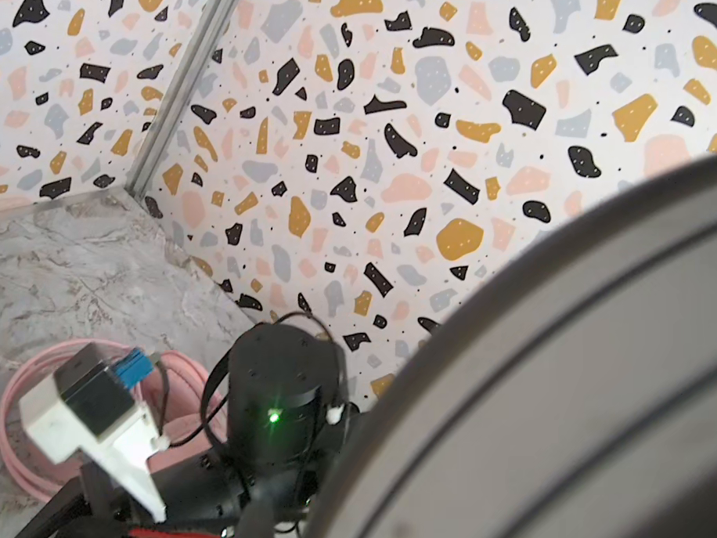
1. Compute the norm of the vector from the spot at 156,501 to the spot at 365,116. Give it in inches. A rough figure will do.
It comes to 24 in.
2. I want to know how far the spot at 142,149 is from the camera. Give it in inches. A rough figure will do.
I'd say 35 in.
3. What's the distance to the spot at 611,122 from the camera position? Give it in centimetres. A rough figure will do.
It's 70 cm away.
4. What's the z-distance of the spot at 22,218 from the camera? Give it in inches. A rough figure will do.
27 in or so.
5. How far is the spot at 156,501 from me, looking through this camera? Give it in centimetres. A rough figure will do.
Roughly 28 cm from the viewpoint.
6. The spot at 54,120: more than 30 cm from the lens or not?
yes
